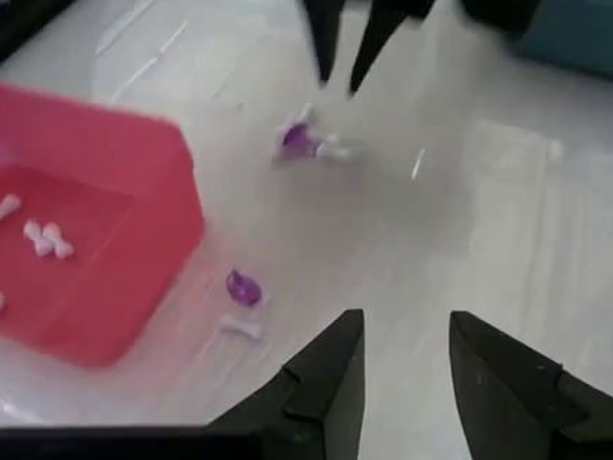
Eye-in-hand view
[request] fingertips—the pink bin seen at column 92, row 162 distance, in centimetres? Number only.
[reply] 26.1
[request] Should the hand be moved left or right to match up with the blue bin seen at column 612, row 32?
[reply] right
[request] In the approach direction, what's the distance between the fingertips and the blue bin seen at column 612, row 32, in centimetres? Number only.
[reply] 25.6
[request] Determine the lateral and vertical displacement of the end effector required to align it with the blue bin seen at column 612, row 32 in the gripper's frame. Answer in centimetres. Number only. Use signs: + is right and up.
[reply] [16.0, 8.9]
